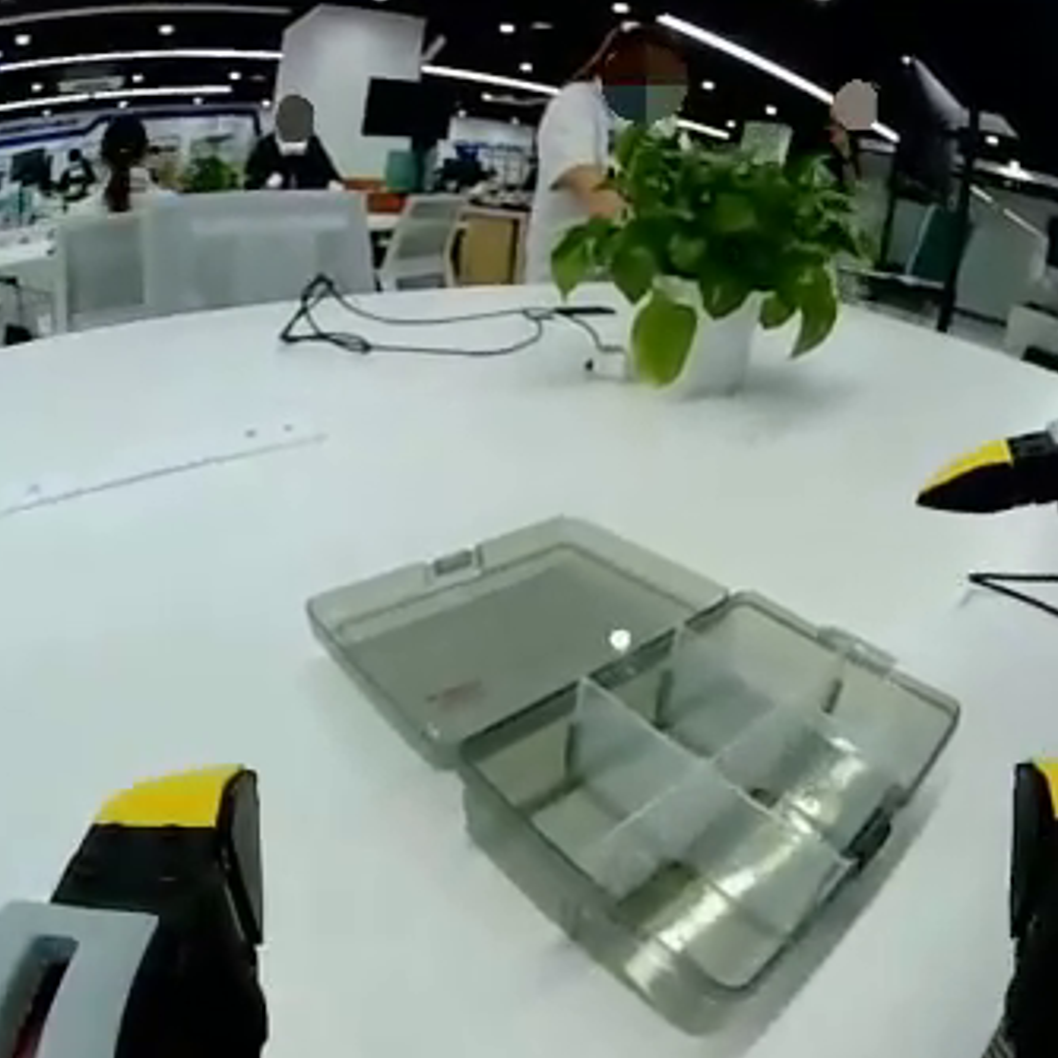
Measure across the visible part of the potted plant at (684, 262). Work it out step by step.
True span ≈ 29.9 cm
Edge pixels: (560, 240), (834, 290)
Span in pixels = √((834 - 560)² + (290 - 240)²) = 279 px
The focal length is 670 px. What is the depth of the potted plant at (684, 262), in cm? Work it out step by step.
Distance = focal length × true span / span in pixels = 670 × 29.9 / 279 = 71.8 cm
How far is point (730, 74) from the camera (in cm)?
484.4
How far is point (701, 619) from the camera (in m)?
0.280
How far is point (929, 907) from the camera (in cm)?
19.2
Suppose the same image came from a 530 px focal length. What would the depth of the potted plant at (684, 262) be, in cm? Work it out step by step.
Distance = focal length × true span / span in pixels = 530 × 29.9 / 279 = 56.8 cm
